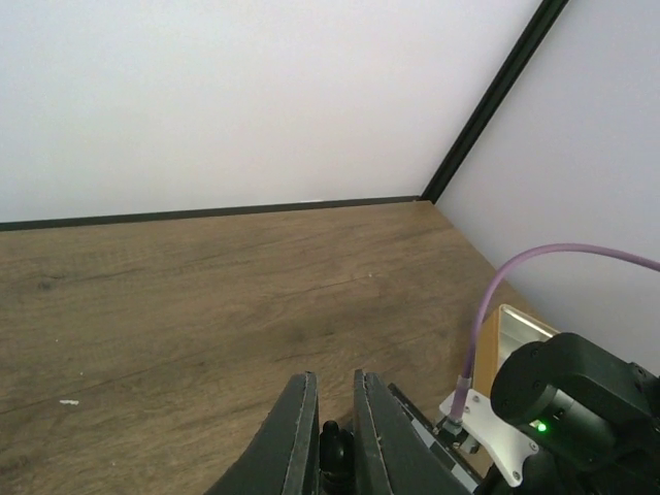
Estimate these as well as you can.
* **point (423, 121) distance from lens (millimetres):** 781
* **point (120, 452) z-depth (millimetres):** 351
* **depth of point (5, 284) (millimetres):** 424
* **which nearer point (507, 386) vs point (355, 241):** point (507, 386)
